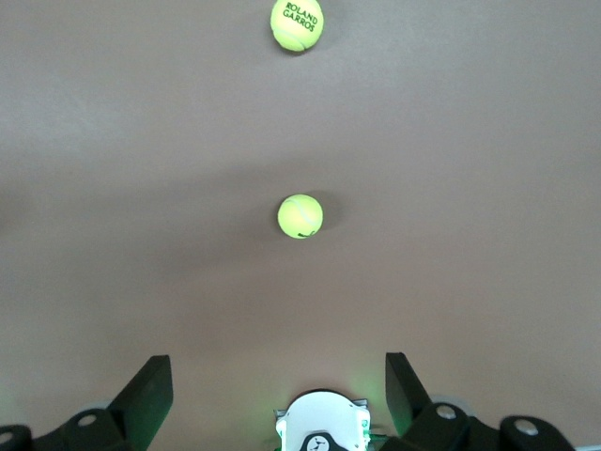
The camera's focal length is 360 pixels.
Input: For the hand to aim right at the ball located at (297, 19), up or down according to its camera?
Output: up
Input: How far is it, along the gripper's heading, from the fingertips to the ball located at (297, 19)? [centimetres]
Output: 32.2
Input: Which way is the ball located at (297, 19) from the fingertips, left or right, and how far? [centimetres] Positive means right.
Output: +0.7
